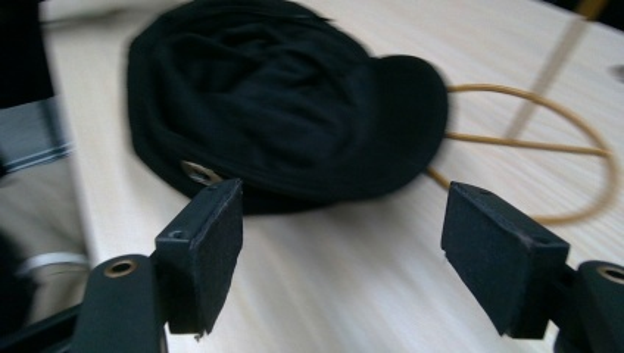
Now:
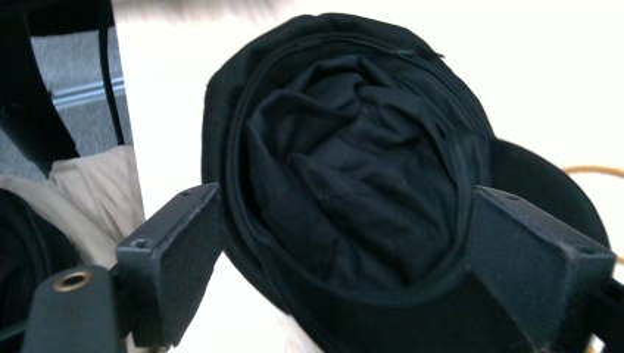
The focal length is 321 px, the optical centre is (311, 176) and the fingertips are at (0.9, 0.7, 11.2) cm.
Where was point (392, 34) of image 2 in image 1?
[285, 6]
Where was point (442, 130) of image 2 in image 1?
[336, 69]
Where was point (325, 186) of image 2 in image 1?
[238, 110]
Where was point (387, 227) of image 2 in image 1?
[295, 132]
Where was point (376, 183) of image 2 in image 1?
[283, 106]
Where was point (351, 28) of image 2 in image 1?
[248, 3]
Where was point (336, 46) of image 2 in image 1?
[237, 18]
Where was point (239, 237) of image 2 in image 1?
[157, 145]
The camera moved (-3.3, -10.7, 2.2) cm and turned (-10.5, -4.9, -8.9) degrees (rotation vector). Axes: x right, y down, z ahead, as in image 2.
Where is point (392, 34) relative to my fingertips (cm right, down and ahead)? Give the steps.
Same point in image 1: (285, 6)
Lens distortion: small
With the camera's turn undone = (285, 6) rotated by (10.5, 4.9, 8.9) degrees = (346, -78)
Disparity in y = -78 - 34 = -112 px
Pixels from centre = -78 - 176 = -254 px
Depth = (focal length × move down - pixels from centre × move ahead) / disparity = (321 × (-10.7) - (-254) × 2.2) / (-112) = (-3434.7 - (-558.8)) / (-112) = -2875.9 / (-112) = 25.7 cm
Right of the camera = (x - centre x) × depth / focal length = (392 - 311) × 25.7 / 321 = 6.5 cm
Down from the camera = (y - centre y) × depth / focal length = (34 - 176) × 25.7 / 321 = -11.4 cm
From the fingertips = (right, down, depth) - fingertips = (6.5, -11.4, 25.7) - (0.9, 0.7, 11.2) = (5.6, -12.1, 14.5) cm
Would the fingertips close on that exact spot? no
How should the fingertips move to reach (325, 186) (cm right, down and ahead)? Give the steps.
Same point in image 1: (238, 110)
Lens distortion: small
With the camera's turn undone = (238, 110) rotated by (10.5, 4.9, 8.9) degrees = (279, 38)
Disparity in y = 38 - 186 = -148 px
Pixels from centre = 38 - 176 = -138 px
Depth = (focal length × move down - pixels from centre × move ahead) / disparity = (321 × (-10.7) - (-138) × 2.2) / (-148) = (-3434.7 - (-303.6)) / (-148) = -3131.1 / (-148) = 21.2 cm
Right of the camera = (x - centre x) × depth / focal length = (325 - 311) × 21.2 / 321 = 0.9 cm
Down from the camera = (y - centre y) × depth / focal length = (186 - 176) × 21.2 / 321 = 0.7 cm
From the fingertips = (right, down, depth) - fingertips = (0.9, 0.7, 21.2) - (0.9, 0.7, 11.2) = (0.0, 0.0, 10.0) cm
Would the fingertips close on that exact spot? no
